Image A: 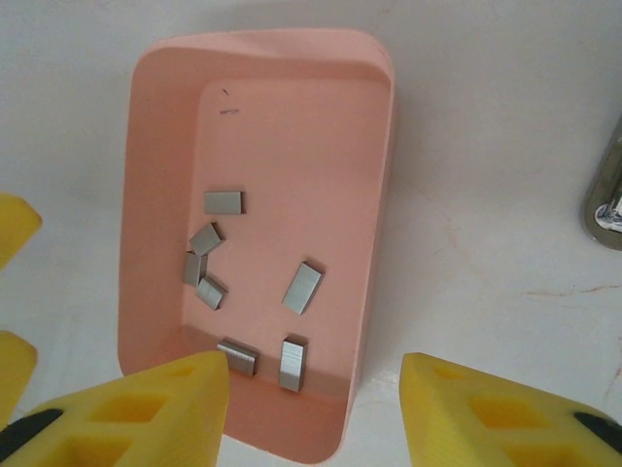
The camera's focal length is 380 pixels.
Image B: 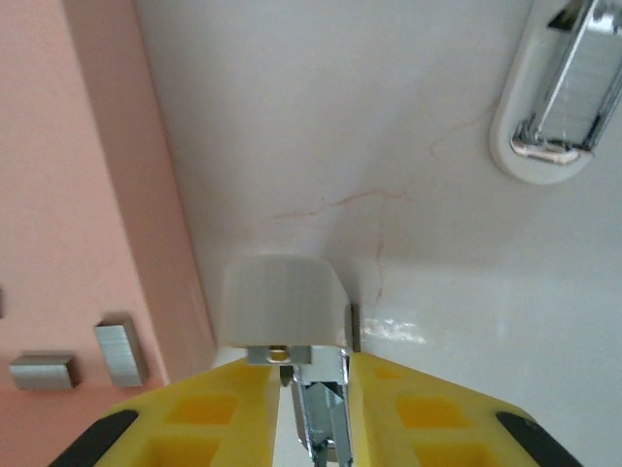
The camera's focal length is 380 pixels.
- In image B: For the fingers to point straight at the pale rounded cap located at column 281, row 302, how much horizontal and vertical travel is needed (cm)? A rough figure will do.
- left: 1 cm, up: 3 cm
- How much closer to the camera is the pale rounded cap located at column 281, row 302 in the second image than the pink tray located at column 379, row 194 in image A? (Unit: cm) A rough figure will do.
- 9 cm
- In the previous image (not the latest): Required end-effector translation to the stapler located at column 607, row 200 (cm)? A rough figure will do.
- right: 11 cm, up: 2 cm, forward: 6 cm
